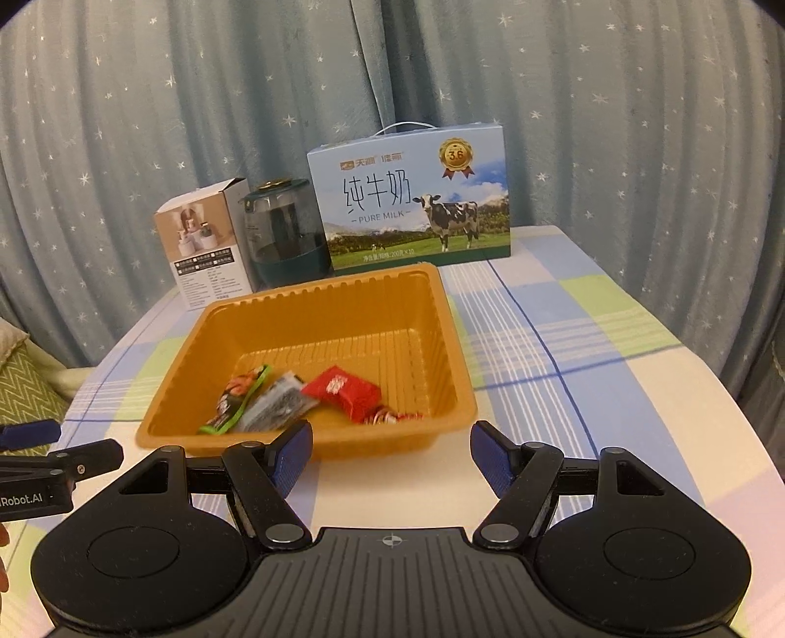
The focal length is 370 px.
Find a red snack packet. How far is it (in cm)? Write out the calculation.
Pixel: (355, 395)
Edges: (335, 404), (351, 375)
Apparent size = sqrt((351 - 335)**2 + (404 - 375)**2) = 33 px
True size ~ 2.9 cm
Distance = focal length * true size / apparent size = 370 * 2.9 / 33 = 32.5 cm
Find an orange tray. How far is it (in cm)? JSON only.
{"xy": [385, 326], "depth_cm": 40.1}
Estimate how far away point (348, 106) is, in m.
0.531
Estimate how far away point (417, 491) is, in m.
0.251
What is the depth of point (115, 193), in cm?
64.5
